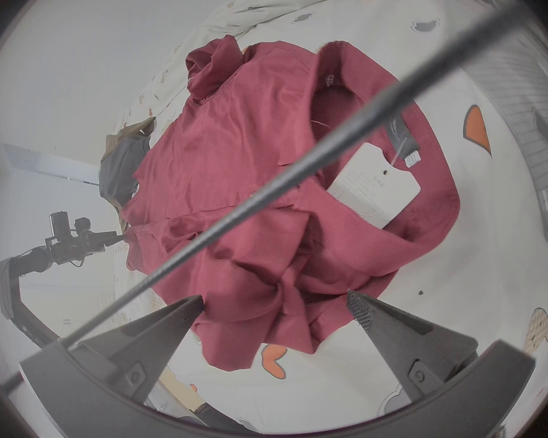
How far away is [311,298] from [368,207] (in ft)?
0.256

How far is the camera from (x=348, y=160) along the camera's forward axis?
0.110m

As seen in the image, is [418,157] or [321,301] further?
[321,301]

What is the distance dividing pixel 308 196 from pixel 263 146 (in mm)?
90

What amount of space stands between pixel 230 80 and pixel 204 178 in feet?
0.561

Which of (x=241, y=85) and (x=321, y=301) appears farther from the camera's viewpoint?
(x=241, y=85)

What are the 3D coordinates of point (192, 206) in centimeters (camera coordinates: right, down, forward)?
(-12.1, -1.8, 22.6)

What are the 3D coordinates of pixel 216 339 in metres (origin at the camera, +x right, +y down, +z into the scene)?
(-0.037, 0.077, 0.086)

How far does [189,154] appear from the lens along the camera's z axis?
0.255 metres

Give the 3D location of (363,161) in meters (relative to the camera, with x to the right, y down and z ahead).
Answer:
(0.061, -0.039, 0.098)

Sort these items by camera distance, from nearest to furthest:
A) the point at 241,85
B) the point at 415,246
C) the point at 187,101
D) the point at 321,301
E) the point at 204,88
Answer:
1. the point at 415,246
2. the point at 321,301
3. the point at 241,85
4. the point at 204,88
5. the point at 187,101

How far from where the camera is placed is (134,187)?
1.640ft

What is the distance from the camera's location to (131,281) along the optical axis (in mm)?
421

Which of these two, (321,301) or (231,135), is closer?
(321,301)

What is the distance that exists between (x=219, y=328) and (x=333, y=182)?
12.9 centimetres

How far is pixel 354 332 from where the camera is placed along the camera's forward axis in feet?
0.318

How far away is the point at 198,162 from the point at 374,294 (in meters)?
0.273

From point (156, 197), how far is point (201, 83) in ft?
0.837

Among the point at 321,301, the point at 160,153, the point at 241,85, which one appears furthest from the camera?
the point at 160,153

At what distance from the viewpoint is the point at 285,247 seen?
0.102 meters

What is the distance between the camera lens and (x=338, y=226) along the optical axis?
9.2 centimetres

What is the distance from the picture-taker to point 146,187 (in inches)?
14.99

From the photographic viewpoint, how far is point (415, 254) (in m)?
0.069
